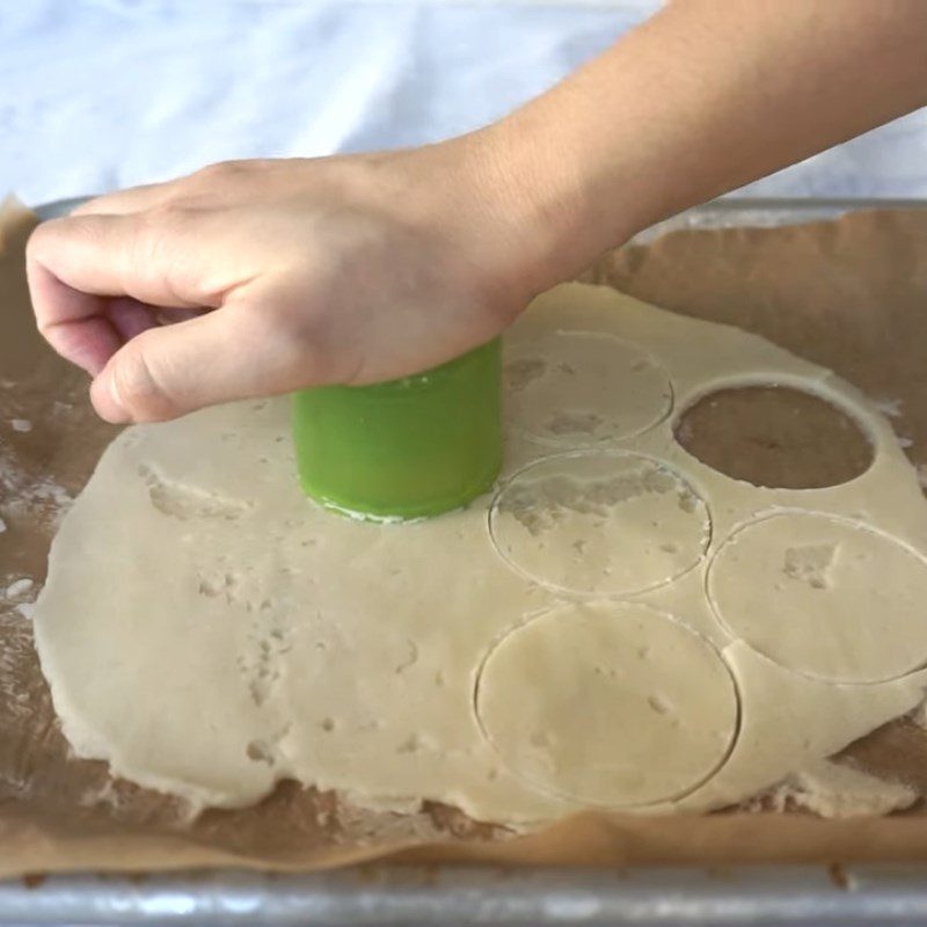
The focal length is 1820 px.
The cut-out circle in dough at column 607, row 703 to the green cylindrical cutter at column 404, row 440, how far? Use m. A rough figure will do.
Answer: around 0.11 m
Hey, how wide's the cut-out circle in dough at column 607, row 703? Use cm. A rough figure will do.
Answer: around 8 cm
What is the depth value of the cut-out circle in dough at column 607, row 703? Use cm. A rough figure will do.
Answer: around 54 cm
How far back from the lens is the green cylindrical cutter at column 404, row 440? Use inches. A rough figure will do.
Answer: around 23 in
